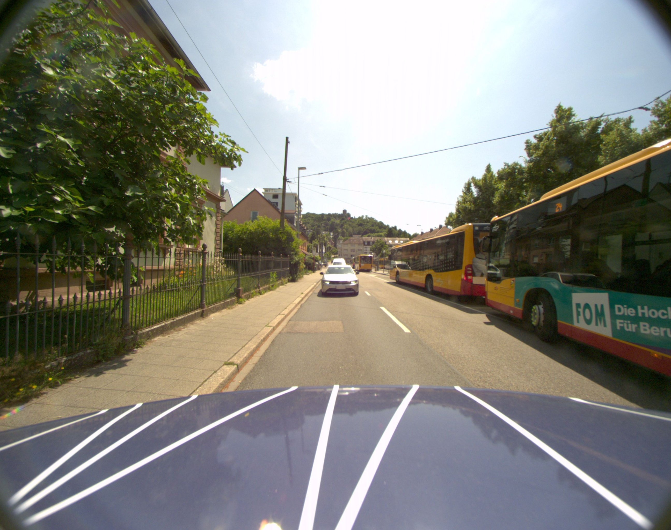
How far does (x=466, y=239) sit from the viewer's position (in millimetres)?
8448

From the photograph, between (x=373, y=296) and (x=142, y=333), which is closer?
(x=142, y=333)

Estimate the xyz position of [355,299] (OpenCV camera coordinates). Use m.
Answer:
(0.74, 1.27, 9.30)

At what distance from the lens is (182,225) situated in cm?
358

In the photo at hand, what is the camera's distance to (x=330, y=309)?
304 inches

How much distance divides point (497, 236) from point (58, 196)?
8494 mm

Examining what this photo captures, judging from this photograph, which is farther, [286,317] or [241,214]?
[241,214]

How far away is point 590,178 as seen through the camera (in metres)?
3.77

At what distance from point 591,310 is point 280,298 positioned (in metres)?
8.86

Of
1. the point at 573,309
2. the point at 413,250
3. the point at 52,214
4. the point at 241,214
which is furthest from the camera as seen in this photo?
the point at 241,214

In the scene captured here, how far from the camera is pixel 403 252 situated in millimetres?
18347

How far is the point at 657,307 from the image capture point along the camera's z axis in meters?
2.59

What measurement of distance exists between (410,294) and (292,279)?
8308 mm

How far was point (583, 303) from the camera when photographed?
11.7 feet

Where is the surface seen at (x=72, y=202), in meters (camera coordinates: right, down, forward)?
(-3.26, -0.80, 2.91)

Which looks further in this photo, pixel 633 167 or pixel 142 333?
pixel 142 333

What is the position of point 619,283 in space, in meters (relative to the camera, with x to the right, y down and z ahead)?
(4.76, 0.27, 3.97)

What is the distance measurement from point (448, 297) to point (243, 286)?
836cm

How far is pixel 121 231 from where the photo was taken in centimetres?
409

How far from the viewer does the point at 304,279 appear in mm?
20518

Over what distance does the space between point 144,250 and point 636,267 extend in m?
9.33

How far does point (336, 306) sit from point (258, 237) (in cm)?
941

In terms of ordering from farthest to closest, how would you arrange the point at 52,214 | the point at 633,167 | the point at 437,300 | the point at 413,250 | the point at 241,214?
the point at 241,214 → the point at 413,250 → the point at 437,300 → the point at 633,167 → the point at 52,214
